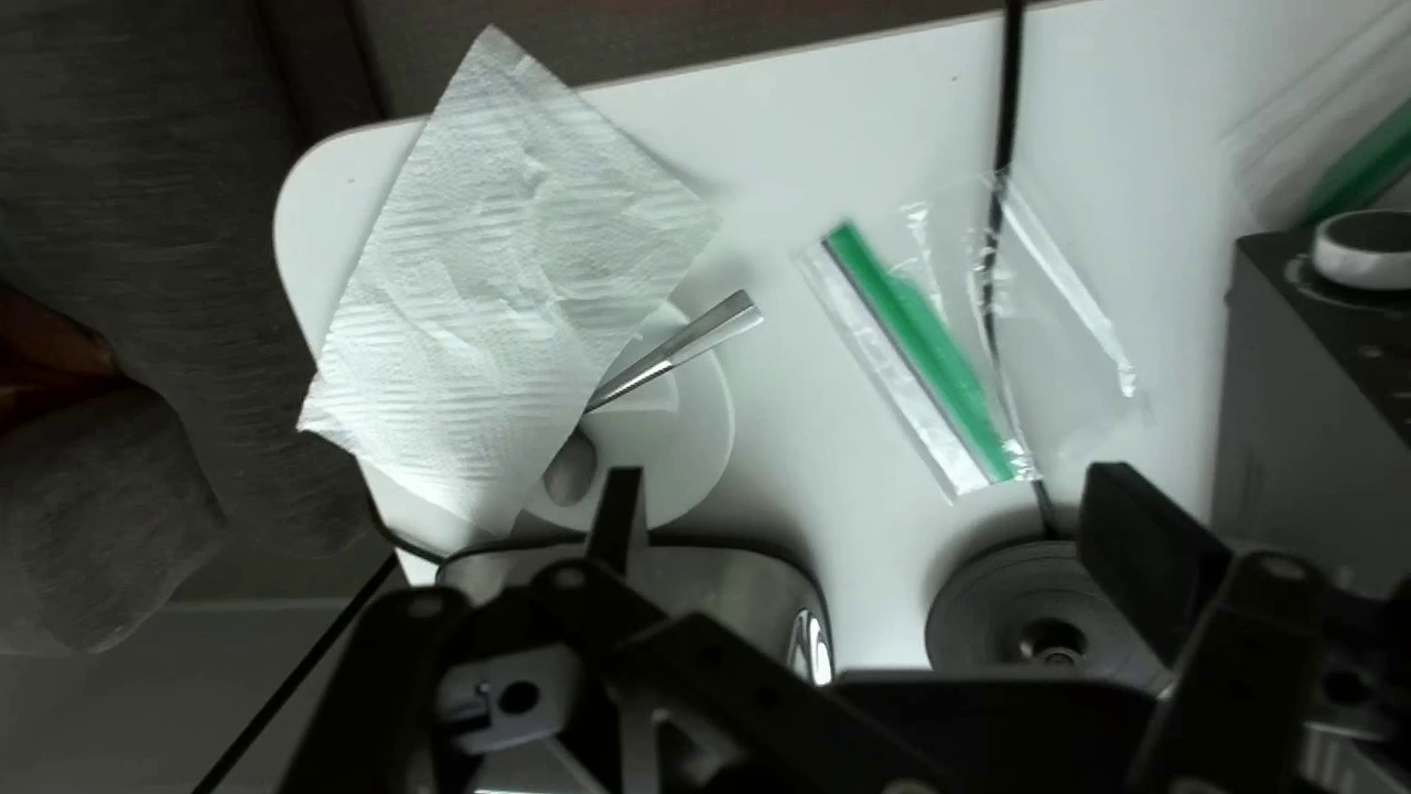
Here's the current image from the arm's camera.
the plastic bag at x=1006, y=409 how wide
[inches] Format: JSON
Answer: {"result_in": 4.4}
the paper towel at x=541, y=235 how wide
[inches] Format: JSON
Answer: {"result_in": 6.1}
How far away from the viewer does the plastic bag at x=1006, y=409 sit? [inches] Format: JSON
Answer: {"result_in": 17.0}
